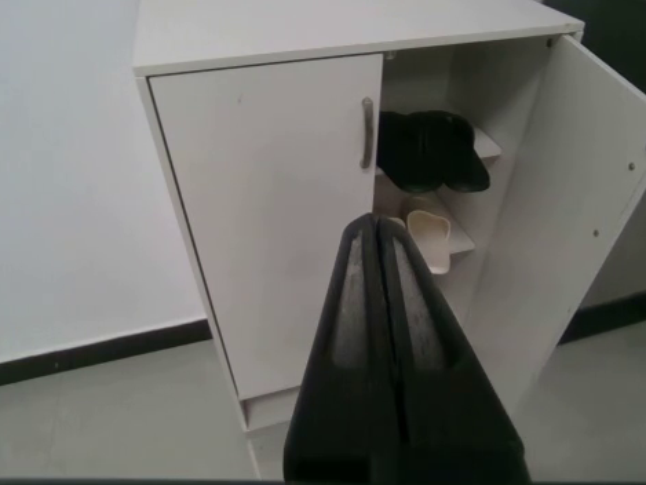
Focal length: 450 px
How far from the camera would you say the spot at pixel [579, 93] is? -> 0.500 metres
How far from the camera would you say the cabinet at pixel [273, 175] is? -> 0.496 metres
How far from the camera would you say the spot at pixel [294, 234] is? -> 0.561 metres
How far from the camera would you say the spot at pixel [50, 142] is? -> 0.673 metres
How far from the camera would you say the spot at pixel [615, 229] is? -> 0.500 metres
